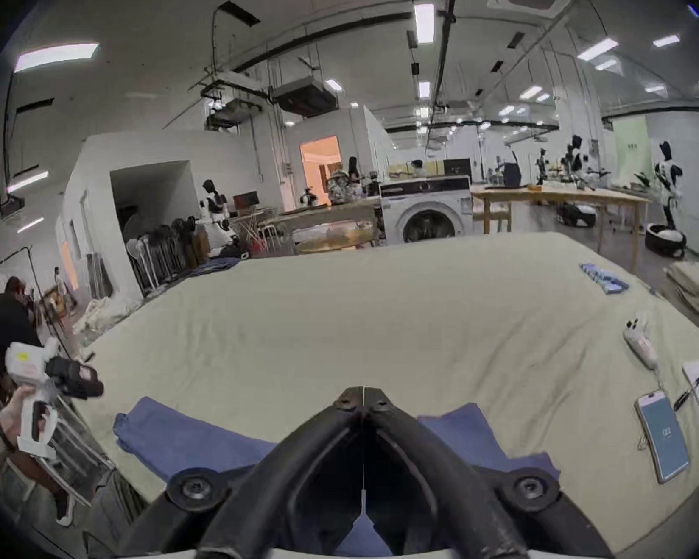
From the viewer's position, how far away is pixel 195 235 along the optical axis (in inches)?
174.58

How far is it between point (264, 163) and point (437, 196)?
19.404 feet

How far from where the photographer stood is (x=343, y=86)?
6.825 metres

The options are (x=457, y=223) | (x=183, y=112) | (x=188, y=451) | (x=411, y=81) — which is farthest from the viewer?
(x=411, y=81)

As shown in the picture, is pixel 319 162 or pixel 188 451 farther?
pixel 319 162

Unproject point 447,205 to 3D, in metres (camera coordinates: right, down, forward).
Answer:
(0.622, -0.480, 1.416)

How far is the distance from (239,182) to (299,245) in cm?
467.3

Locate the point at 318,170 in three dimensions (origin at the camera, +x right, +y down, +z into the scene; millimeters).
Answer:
(-925, -3203, 6590)

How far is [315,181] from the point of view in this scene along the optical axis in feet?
21.898

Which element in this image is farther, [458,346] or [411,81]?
[411,81]

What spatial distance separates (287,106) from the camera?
4.734 metres

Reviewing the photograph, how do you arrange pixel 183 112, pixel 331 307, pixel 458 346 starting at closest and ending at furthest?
pixel 458 346 → pixel 331 307 → pixel 183 112

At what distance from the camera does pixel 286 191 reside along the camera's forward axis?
629.7 centimetres

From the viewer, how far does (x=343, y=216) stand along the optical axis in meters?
1.764

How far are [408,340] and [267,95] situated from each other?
6.690 meters

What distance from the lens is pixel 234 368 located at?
0.462 m

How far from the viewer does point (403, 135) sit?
291.07 inches

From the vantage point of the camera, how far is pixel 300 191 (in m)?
6.611

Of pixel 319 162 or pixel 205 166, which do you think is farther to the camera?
pixel 319 162

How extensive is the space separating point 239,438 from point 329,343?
0.261m

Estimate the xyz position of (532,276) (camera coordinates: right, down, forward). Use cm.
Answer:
(52.7, -1.2, 56.7)

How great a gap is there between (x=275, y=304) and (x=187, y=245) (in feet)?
15.911

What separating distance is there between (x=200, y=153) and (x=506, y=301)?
6165 mm
